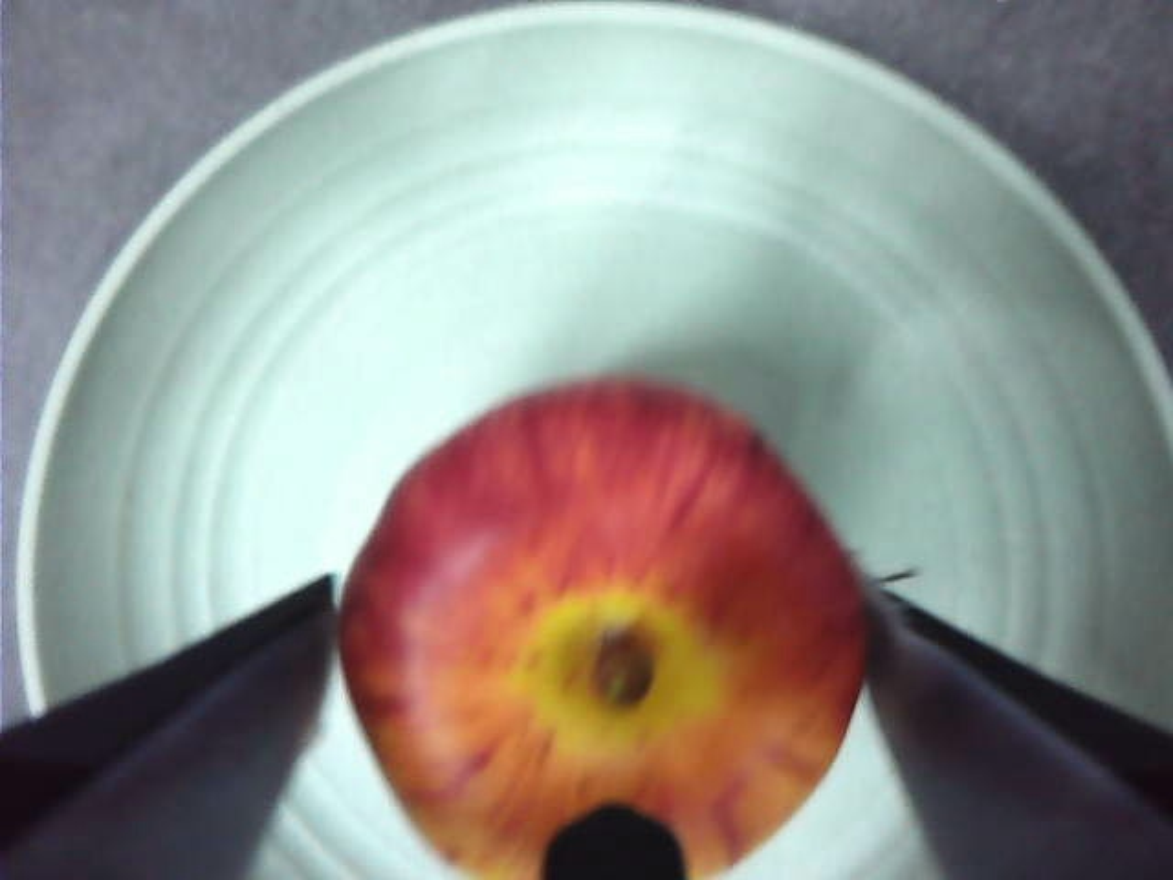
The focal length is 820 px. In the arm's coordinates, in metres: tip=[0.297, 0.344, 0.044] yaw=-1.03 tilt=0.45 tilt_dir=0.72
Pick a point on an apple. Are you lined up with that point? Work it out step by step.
Apple: pixel (605, 626)
Where the gripper would land: (600, 597)
Error right in the picture ≈ 0.004 m
Error up in the picture ≈ 0.001 m
Picture right, in the arm's axes = (cos(yaw), sin(yaw)) = (cos(-1.03), sin(-1.03)) = (0.515, -0.857)
Picture up, in the arm's axes = (-sin(yaw), cos(yaw)) = (0.857, 0.515)
Move = error right × picture right + error up × picture up = 0.004 × (0.515, -0.857) + 0.001 × (0.857, 0.515) = (0.003, -0.003) m
Goal = tip + move = (0.297, 0.344) + (0.003, -0.003) = (0.300, 0.341) m
Length of the move = √(0.003² + (-0.003)²) = 0.004 m
Lined up (within 0.02 m)? 0.004 < 0.02, so yes
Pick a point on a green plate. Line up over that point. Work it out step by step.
Green plate: pixel (605, 241)
Where the gripper would land: (600, 597)
Error right in the picture ≈ -0.001 m
Error up in the picture ≈ 0.066 m
Picture right, in the arm's axes = (cos(yaw), sin(yaw)) = (cos(-1.03), sin(-1.03)) = (0.515, -0.857)
Picture up, in the arm's axes = (-sin(yaw), cos(yaw)) = (0.857, 0.515)
Move = error right × picture right + error up × picture up = -0.001 × (0.515, -0.857) + 0.066 × (0.857, 0.515) = (0.056, 0.035) m
Goal = tip + move = (0.297, 0.344) + (0.056, 0.035) = (0.353, 0.379) m
Length of the move = √(0.056² + 0.035²) = 0.066 m
Lined up before moving (within 0.02 m)? 0.066 ≥ 0.02, so no
